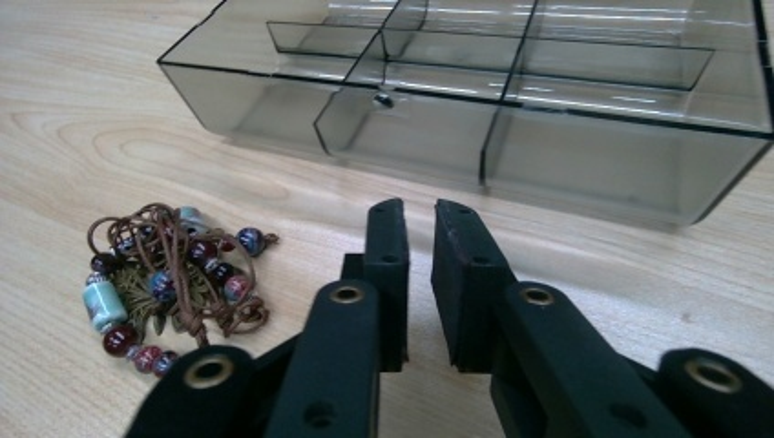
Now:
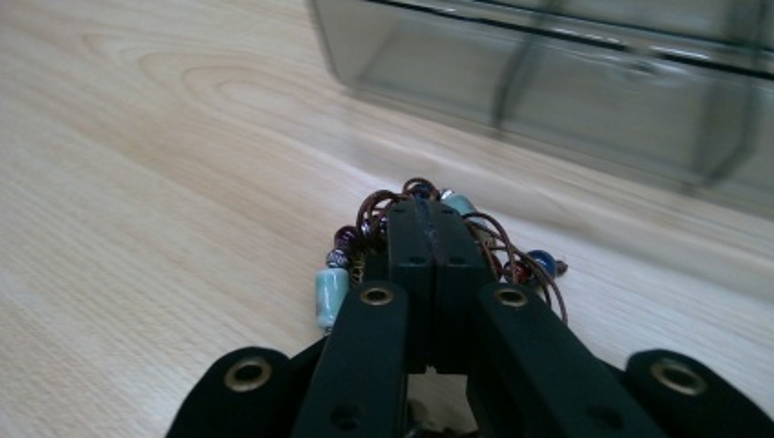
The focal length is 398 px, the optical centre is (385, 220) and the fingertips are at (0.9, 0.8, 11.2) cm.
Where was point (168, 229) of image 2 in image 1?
[64, 269]
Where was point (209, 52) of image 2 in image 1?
[118, 118]
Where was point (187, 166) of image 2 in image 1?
[87, 215]
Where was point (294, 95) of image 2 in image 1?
[184, 147]
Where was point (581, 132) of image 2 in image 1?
[392, 152]
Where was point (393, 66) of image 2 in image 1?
[265, 116]
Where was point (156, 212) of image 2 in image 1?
[55, 256]
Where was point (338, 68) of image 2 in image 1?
[209, 122]
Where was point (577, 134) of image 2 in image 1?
[391, 154]
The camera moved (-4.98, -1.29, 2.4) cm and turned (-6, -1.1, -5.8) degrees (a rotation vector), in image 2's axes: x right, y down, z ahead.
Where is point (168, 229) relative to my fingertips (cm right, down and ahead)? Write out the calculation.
Same point in image 1: (64, 269)
Lens distortion: small
Corrected for the turn = (64, 269) rotated by (6, 1.1, 5.8) degrees = (76, 195)
Shift in x = 76 - 168 = -92 px
Pixels from centre = 76 - 385 = -309 px
Depth = (focal length · move right - pixels from centre · move ahead) / shift = (398 · (-4.98) - (-309) · 2.4) / (-92) = (-1982.04 - (-741.6)) / (-92) = -1240.44 / (-92) = 13.5 cm
Right of the camera = (x - centre x) · depth / focal length = (168 - 385) · 13.5 / 398 = -7.4 cm
Down from the camera = (y - centre y) · depth / focal length = (229 - 220) · 13.5 / 398 = 0.3 cm
From the fingertips = (right, down, depth) - fingertips = (-7.4, 0.3, 13.5) - (0.9, 0.8, 11.2) = (-8.3, -0.5, 2.3) cm
If I closed now, would that point be between the fingertips? no
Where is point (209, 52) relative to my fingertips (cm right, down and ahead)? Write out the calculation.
Same point in image 1: (118, 118)
Lens distortion: small
Corrected for the turn = (118, 118) rotated by (6, 1.1, 5.8) degrees = (133, 47)
Shift in x = 133 - 209 = -76 px
Pixels from centre = 133 - 385 = -252 px
Depth = (focal length · move right - pixels from centre · move ahead) / shift = (398 · (-4.98) - (-252) · 2.4) / (-76) = (-1982.04 - (-604.8)) / (-76) = -1377.24 / (-76) = 18.1 cm
Right of the camera = (x - centre x) · depth / focal length = (209 - 385) · 18.1 / 398 = -8.0 cm
Down from the camera = (y - centre y) · depth / focal length = (52 - 220) · 18.1 / 398 = -7.6 cm
From the fingertips = (right, down, depth) - fingertips = (-8.0, -7.6, 18.1) - (0.9, 0.8, 11.2) = (-8.9, -8.4, 6.9) cm
If I closed now, would that point be between the fingertips? no
